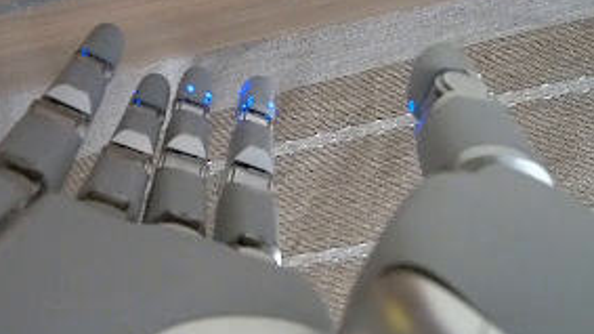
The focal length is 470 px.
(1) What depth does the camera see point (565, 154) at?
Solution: 0.461 m.
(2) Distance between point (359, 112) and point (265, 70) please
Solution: 0.106 m.
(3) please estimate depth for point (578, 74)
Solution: 0.453 m.
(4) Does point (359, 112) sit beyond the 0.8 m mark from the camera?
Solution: No.
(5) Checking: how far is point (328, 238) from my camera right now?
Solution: 0.494 m.
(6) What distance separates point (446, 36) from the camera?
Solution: 0.462 m.
